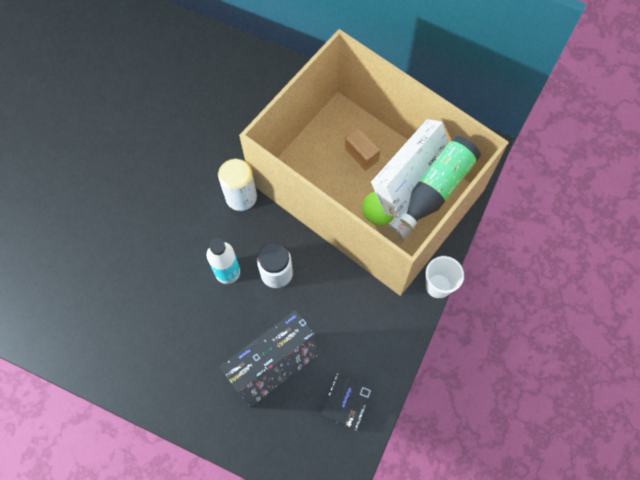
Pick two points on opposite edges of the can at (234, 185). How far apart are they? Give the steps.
True span ≈ 6.1 cm
Endpoints: (223, 189), (253, 179)
Apparent span = sqrt((253 - 223)^2 + (189 - 179)^2) = 32 px
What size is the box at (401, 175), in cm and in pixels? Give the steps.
True span ≈ 19.8 cm
Endpoints: (382, 206), (436, 121)
Apparent span = sqrt((436 - 382)^2 + (206 - 121)^2) = 101 px
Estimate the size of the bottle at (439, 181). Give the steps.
True span ≈ 19.9 cm
Endpoints: (405, 225), (470, 142)
Apparent span = sqrt((470 - 405)^2 + (225 - 142)^2) = 105 px
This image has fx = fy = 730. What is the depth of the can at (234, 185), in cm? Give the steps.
Distance = focal length * true span / apparent span = 730 * 6.1 / 32 = 139.2 cm
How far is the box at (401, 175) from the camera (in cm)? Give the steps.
Distance = focal length * true span / apparent span = 730 * 19.8 / 101 = 143.1 cm
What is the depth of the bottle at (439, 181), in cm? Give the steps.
Distance = focal length * true span / apparent span = 730 * 19.9 / 105 = 138.4 cm
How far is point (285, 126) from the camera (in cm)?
150.9
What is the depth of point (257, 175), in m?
1.49
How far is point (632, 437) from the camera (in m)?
2.10
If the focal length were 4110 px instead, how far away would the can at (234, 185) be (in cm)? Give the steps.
Distance = focal length * true span / apparent span = 4110 * 6.1 / 32 = 783.5 cm
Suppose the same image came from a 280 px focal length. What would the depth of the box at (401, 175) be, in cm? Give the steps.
Distance = focal length * true span / apparent span = 280 * 19.8 / 101 = 54.9 cm
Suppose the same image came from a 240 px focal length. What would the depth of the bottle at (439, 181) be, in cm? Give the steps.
Distance = focal length * true span / apparent span = 240 * 19.9 / 105 = 45.5 cm
